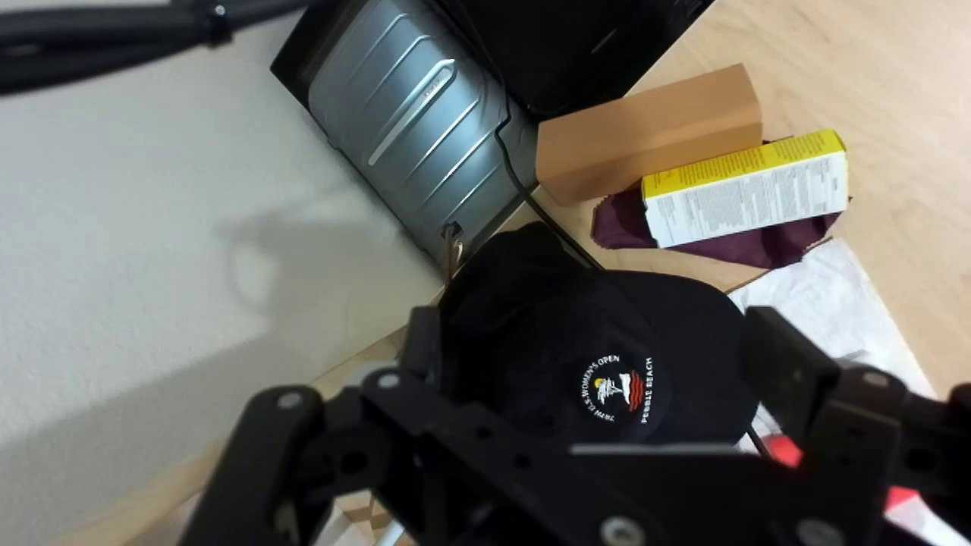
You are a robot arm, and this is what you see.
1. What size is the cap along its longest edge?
26.1 cm.
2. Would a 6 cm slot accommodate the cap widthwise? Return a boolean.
False
